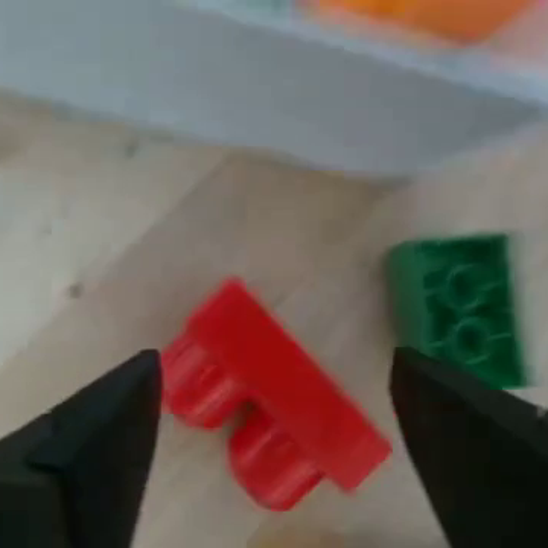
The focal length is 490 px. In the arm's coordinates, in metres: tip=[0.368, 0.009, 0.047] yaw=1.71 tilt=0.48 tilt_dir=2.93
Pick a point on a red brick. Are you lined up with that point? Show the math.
Red brick: pixel (267, 411)
Spot straight below the gripper: (252, 359)
Gap right in the picture: about 0.004 m
Gap up in the picture: about -0.015 m
Picture right, in the arm's axes = (cos(yaw), sin(yaw)) = (cos(1.71), sin(1.71)) = (-0.139, 0.990)
Picture up, in the arm's axes = (-sin(yaw), cos(yaw)) = (-0.990, -0.139)
Move = gap right * picture right + gap up * picture up = 0.004 * (-0.139, 0.990) + (-0.015) * (-0.990, -0.139) = (0.014, 0.006) m
Target = tip + move = (0.368, 0.009) + (0.014, 0.006) = (0.382, 0.015) m
Length of the move = sqrt(0.014^2 + 0.006^2) = 0.015 m
Lined up (within 0.02 m)? 0.015 < 0.02, so yes
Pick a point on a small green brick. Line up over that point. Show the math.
Small green brick: pixel (463, 305)
Spot straight below the gripper: (252, 359)
Gap right in the picture: about 0.064 m
Gap up in the picture: about 0.014 m
Picture right, in the arm's axes = (cos(yaw), sin(yaw)) = (cos(1.71), sin(1.71)) = (-0.139, 0.990)
Picture up, in the arm's axes = (-sin(yaw), cos(yaw)) = (-0.990, -0.139)
Move = gap right * picture right + gap up * picture up = 0.064 * (-0.139, 0.990) + 0.014 * (-0.990, -0.139) = (-0.023, 0.061) m
Target = tip + move = (0.368, 0.009) + (-0.023, 0.061) = (0.345, 0.070) m
Length of the move = sqrt((-0.023)^2 + 0.061^2) = 0.065 m
Lined up already (within 0.02 m)? 0.065 >= 0.02, so no
